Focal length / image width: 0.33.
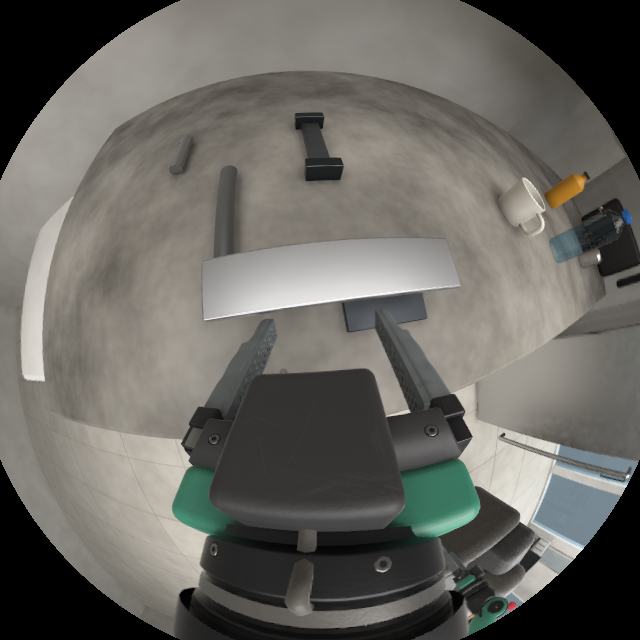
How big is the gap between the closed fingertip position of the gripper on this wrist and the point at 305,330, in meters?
0.055

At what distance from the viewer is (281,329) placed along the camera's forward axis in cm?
21.7

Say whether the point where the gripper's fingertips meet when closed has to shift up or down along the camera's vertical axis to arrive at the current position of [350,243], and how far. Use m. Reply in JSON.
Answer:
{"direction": "up", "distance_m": 0.062}

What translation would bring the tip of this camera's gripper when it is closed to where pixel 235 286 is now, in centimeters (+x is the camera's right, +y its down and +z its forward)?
(-6.5, -2.7, -2.6)

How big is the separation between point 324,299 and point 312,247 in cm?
4.1

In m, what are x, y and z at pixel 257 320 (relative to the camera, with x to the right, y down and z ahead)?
(-0.066, 0.001, 0.216)

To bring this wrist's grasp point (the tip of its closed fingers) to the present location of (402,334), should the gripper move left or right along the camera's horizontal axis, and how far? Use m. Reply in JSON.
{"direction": "right", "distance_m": 0.047}

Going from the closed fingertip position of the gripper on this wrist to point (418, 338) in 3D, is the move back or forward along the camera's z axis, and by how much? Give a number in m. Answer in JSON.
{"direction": "forward", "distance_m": 0.061}

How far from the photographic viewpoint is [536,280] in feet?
0.901

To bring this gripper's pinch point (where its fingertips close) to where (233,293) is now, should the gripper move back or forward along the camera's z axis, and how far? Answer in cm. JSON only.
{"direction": "back", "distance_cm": 2.6}

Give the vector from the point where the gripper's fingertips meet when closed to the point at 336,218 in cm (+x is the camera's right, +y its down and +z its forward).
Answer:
(1.7, -12.9, 7.3)

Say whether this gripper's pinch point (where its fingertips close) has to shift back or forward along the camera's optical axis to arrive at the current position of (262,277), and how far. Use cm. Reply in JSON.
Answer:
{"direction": "back", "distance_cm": 2.3}

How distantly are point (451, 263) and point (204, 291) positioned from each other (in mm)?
211

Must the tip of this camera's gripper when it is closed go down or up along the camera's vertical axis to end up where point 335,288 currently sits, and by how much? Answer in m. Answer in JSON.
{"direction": "up", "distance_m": 0.025}

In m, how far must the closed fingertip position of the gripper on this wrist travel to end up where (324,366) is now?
0.066

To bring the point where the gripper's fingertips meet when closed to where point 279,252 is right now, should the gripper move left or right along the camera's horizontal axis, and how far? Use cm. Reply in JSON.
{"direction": "left", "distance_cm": 3.4}

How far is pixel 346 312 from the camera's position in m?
0.217

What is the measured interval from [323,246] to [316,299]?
0.138ft

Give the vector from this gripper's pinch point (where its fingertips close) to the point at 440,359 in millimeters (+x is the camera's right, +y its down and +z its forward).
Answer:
(146, 46, 60)

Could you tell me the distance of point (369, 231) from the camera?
243mm
